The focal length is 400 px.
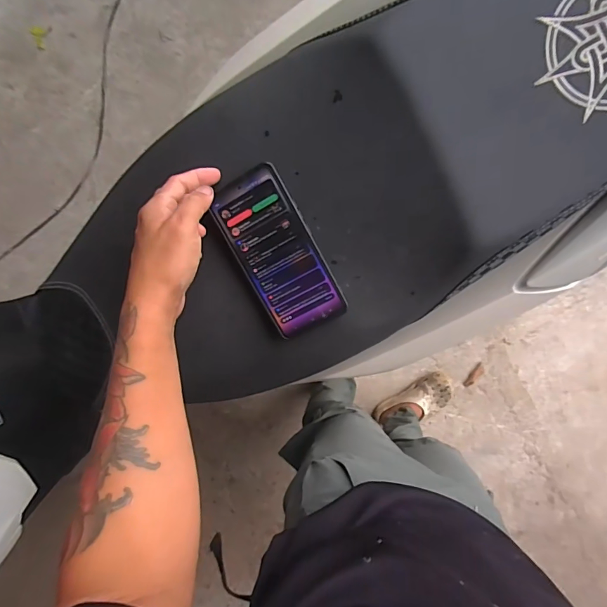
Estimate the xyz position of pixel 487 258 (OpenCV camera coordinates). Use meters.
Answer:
(0.166, -0.040, 0.361)

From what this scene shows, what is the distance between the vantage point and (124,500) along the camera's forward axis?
0.909ft

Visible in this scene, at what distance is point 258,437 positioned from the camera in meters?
1.227

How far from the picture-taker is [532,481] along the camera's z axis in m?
1.251

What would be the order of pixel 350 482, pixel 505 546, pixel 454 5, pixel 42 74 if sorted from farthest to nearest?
pixel 42 74 → pixel 350 482 → pixel 505 546 → pixel 454 5

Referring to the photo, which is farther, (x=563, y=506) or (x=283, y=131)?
(x=563, y=506)

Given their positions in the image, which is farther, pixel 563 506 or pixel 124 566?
pixel 563 506

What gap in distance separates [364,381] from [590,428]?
71.8 centimetres

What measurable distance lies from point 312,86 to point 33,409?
2.230 feet

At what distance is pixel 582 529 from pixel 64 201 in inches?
74.15

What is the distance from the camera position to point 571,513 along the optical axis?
1.269m

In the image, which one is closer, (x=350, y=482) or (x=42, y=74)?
(x=350, y=482)

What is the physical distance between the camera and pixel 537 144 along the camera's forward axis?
1.087ft

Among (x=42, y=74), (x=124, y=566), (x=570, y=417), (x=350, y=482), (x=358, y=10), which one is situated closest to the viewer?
(x=124, y=566)

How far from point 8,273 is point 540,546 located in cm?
179.6

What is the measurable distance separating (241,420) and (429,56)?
3.630 ft

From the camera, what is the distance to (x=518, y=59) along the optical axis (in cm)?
31.9

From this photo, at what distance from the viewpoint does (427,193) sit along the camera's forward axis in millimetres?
353

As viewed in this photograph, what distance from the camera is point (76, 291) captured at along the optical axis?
0.457 meters

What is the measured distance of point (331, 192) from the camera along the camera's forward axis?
38.0 centimetres

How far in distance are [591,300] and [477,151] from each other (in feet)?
3.745

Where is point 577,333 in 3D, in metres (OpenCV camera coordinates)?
(0.831, 0.091, 1.220)

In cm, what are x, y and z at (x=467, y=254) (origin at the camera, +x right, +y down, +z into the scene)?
(14.7, -4.4, 35.9)
